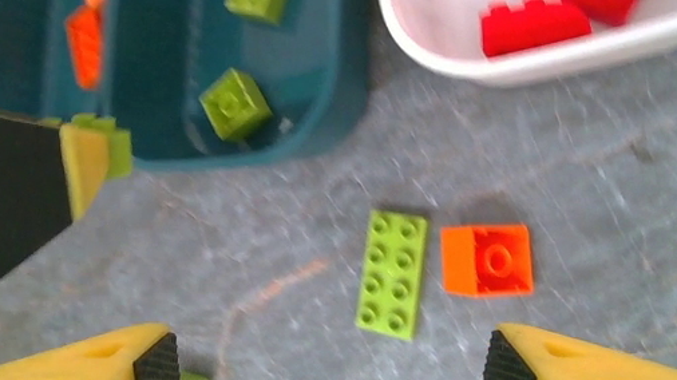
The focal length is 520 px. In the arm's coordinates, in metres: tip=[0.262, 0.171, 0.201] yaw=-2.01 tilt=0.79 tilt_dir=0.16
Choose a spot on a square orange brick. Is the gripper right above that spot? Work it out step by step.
Square orange brick: pixel (487, 260)
Spot straight below the gripper: (517, 281)
Offset right in the picture: about -0.011 m
Offset up in the picture: about 0.010 m
Picture right, in the arm's axes = (cos(yaw), sin(yaw)) = (cos(-2.01), sin(-2.01)) = (-0.425, -0.905)
Picture up, in the arm's axes = (-sin(yaw), cos(yaw)) = (0.905, -0.425)
Move = offset right * picture right + offset up * picture up = -0.011 * (-0.425, -0.905) + 0.010 * (0.905, -0.425) = (0.014, 0.006) m
Goal = tip + move = (0.262, 0.171) + (0.014, 0.006) = (0.276, 0.177) m
Length of the move = sqrt(0.014^2 + 0.006^2) = 0.015 m
Lined up (within 0.02 m)? 0.015 < 0.02, so yes
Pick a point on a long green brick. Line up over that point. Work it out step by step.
Long green brick: pixel (392, 272)
Spot straight below the gripper: (517, 281)
Offset right in the picture: about -0.064 m
Offset up in the picture: about 0.003 m
Picture right, in the arm's axes = (cos(yaw), sin(yaw)) = (cos(-2.01), sin(-2.01)) = (-0.425, -0.905)
Picture up, in the arm's axes = (-sin(yaw), cos(yaw)) = (0.905, -0.425)
Move = offset right * picture right + offset up * picture up = -0.064 * (-0.425, -0.905) + 0.003 * (0.905, -0.425) = (0.030, 0.057) m
Goal = tip + move = (0.262, 0.171) + (0.030, 0.057) = (0.292, 0.228) m
Length of the move = sqrt(0.030^2 + 0.057^2) = 0.064 m
Lined up before moving (within 0.02 m)? 0.064 >= 0.02, so no
